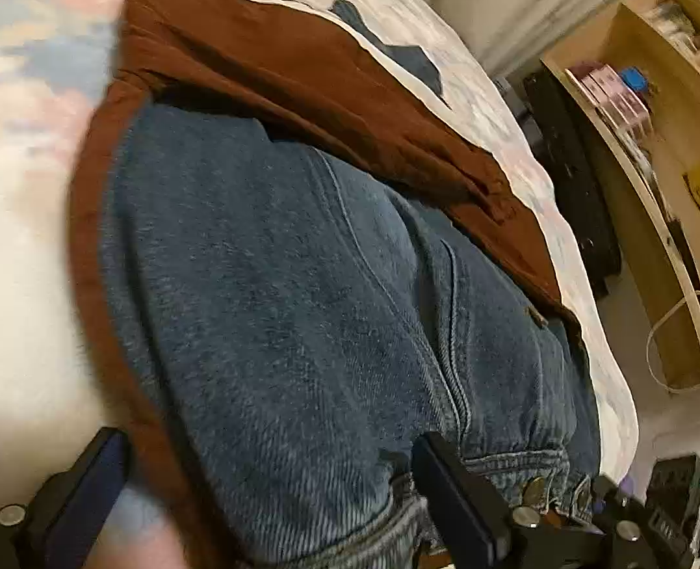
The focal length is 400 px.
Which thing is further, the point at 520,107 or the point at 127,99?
the point at 520,107

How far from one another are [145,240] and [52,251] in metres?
0.04

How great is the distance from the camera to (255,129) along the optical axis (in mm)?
179

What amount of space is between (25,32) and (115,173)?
127mm

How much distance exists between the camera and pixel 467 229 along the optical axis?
1.056 ft

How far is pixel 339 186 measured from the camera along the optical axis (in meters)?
0.18

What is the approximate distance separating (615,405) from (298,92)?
731 mm

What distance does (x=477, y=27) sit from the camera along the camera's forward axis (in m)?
1.30

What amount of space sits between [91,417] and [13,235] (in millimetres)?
67

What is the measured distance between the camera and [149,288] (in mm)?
100

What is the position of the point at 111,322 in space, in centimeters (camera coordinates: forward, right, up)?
(9.8, -6.6, -1.0)

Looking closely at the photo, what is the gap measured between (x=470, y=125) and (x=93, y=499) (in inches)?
26.95

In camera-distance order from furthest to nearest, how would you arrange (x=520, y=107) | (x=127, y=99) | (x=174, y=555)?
(x=520, y=107), (x=127, y=99), (x=174, y=555)

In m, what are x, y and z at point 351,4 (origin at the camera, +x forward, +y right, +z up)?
(0.449, 0.021, 0.376)

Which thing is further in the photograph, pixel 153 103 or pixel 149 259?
pixel 153 103

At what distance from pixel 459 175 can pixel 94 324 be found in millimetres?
291

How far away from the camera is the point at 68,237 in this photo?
0.11 metres

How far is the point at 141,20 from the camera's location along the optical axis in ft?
0.57

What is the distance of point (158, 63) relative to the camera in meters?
0.16

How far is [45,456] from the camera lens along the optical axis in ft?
0.26

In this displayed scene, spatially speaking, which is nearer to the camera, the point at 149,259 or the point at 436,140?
the point at 149,259

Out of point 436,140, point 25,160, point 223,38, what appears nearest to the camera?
point 25,160

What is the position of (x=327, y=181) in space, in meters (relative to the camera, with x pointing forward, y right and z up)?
(0.180, -0.009, 0.047)
